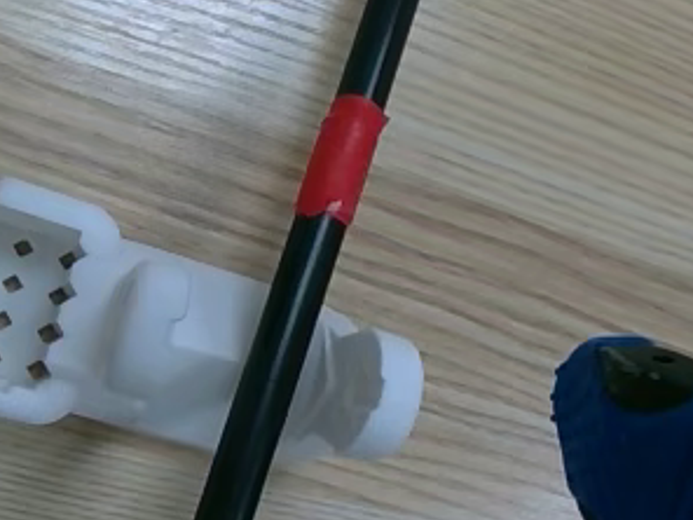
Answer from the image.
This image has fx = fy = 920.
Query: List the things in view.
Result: Black rod with red band, white part with holes, dark blue object with a black piece, wood-grain surface
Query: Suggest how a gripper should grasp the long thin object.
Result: Close the jaws across its narrow width
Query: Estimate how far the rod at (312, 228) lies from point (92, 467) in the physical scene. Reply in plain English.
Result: The distance separating point (92, 467) and the rod at (312, 228) is roughly 75mm.
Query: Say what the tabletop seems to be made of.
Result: Wood or wood-look laminate
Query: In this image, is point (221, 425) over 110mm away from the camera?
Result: yes
